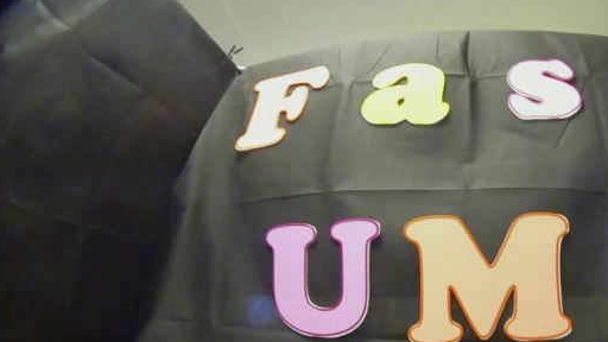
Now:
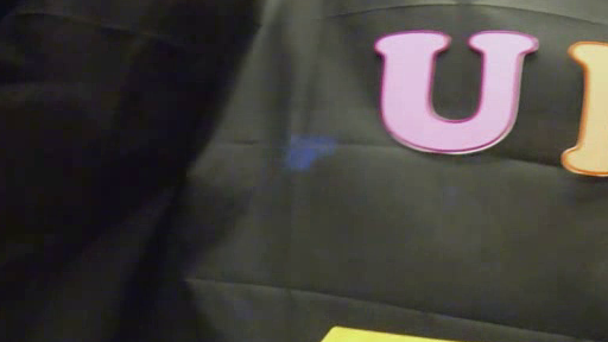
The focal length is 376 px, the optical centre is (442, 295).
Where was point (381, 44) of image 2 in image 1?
[269, 237]
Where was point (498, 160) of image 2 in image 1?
[363, 340]
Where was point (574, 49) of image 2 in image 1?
[407, 229]
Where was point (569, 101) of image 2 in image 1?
[411, 279]
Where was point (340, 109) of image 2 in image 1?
[245, 296]
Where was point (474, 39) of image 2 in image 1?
[334, 229]
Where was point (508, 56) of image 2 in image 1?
[358, 245]
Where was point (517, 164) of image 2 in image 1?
[377, 341]
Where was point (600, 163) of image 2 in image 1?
[442, 334]
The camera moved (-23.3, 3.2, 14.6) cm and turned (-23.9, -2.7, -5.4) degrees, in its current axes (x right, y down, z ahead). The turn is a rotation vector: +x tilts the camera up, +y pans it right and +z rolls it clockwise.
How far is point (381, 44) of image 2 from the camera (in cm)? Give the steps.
Same point in image 1: (269, 237)
Lens distortion: too large to triangulate
Depth ≈ 57.0 cm
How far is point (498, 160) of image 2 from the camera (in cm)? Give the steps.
Same point in image 1: (363, 340)
Lens distortion: too large to triangulate
Depth ≈ 61.8 cm
